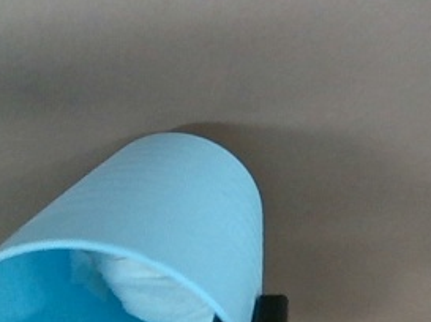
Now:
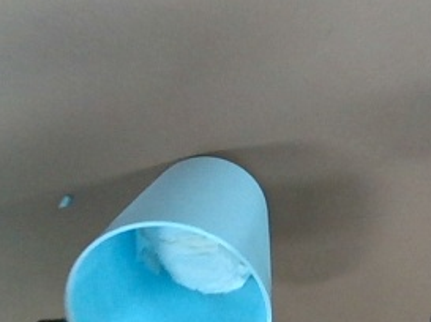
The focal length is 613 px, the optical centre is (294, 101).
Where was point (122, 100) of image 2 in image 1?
[57, 52]
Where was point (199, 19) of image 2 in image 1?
out of view
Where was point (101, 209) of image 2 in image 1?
[23, 203]
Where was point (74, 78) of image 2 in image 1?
out of view
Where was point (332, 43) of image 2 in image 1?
out of view
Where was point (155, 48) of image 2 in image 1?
out of view
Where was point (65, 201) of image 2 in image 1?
out of view
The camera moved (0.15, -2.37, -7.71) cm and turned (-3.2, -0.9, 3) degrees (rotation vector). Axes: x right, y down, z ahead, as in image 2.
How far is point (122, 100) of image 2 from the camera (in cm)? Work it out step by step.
Same point in image 1: (57, 52)
Lens distortion: small
Without the rotation = (57, 52) rotated by (3.2, 0.9, -3) degrees = (64, 30)
Shift in y = 30 - 100 = -70 px
Pixels from centre = 30 - 101 = -71 px
Depth = (focal length · move down - pixels from centre · move ahead) / shift = (613 · (-2.37) - (-71) · (-7.71)) / (-70) = (-1452.81 - 547.41) / (-70) = -2000.22 / (-70) = 28.6 cm
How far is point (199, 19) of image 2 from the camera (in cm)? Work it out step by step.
Same point in image 1: out of view, so can't triangulate
Estimated depth ≈ 27.1 cm
